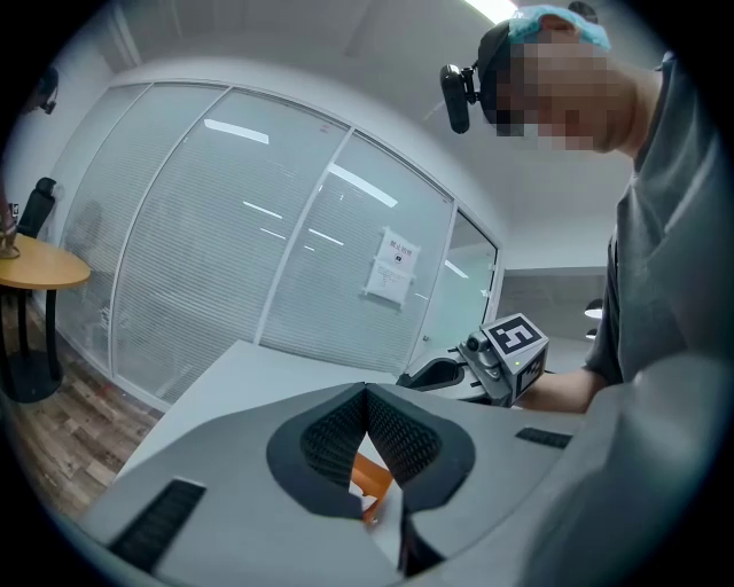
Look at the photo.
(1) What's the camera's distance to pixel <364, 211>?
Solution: Relative to the camera, pixel <364, 211> sits at a depth of 42.8 inches.
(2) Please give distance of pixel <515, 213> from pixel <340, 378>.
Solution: As the crow flies, pixel <515, 213> to pixel <340, 378> is 112.8 inches.
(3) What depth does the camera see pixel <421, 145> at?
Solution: Pixel <421, 145> lies at roughly 49.5 inches from the camera.
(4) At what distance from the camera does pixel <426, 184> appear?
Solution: Relative to the camera, pixel <426, 184> sits at a depth of 50.7 inches.
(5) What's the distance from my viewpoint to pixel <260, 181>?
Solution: Pixel <260, 181> is at a depth of 32.6 inches.
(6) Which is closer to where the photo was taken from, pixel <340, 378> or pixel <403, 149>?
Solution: Of pixel <340, 378> and pixel <403, 149>, the camera is closer to pixel <340, 378>.
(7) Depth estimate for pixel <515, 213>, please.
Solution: The camera sees pixel <515, 213> at a depth of 72.8 inches.
